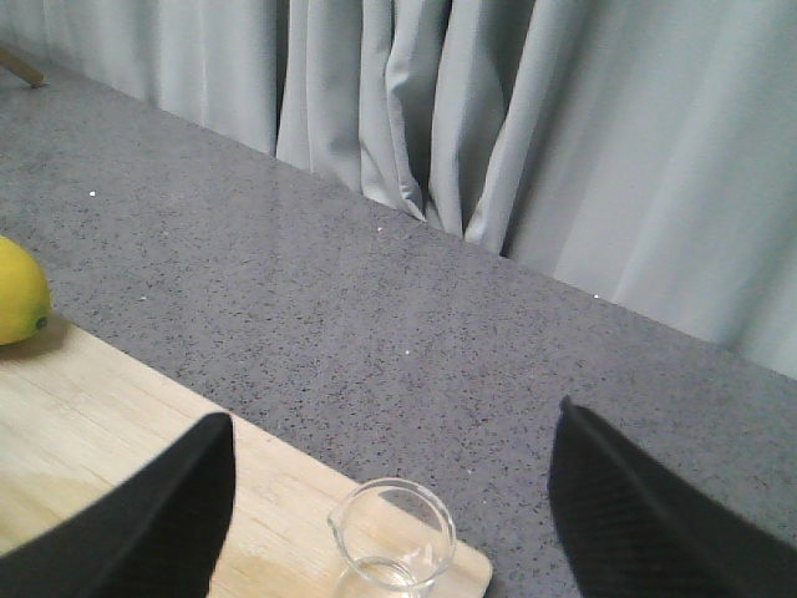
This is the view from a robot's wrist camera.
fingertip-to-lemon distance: 32 cm
